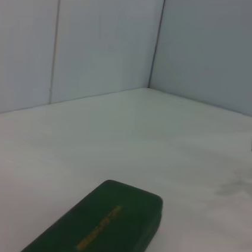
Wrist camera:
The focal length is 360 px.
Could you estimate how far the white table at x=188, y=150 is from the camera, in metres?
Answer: Somewhere near 0.59 m.
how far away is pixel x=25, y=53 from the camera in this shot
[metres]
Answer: Around 0.60 m.
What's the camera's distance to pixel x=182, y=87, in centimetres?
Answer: Pixel x=182, y=87 sits about 97 cm away.
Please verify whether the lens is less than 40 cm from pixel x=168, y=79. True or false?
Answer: False
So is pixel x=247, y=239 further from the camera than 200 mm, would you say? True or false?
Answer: True
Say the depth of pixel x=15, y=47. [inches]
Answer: 23 in or so.
